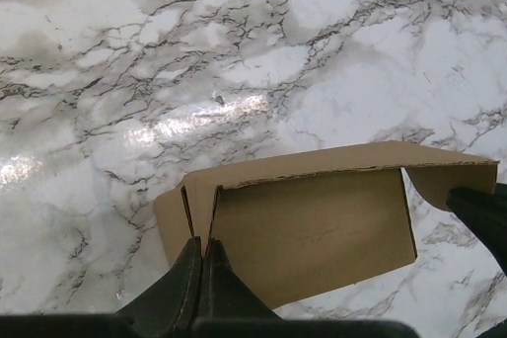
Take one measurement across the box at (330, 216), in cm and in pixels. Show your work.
Real span ≈ 6.4 cm
Edges: (319, 150), (343, 285)
Span in pixels = sqrt((343 - 319)^2 + (285 - 150)^2) = 137 px
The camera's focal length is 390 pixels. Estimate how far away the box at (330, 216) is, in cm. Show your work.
Depth = focal length * real span / span in pixels = 390 * 6.4 / 137 = 18.2 cm
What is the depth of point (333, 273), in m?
0.178
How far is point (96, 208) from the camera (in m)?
0.246
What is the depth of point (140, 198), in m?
0.256
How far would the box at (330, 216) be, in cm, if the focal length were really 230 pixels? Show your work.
Depth = focal length * real span / span in pixels = 230 * 6.4 / 137 = 10.7 cm
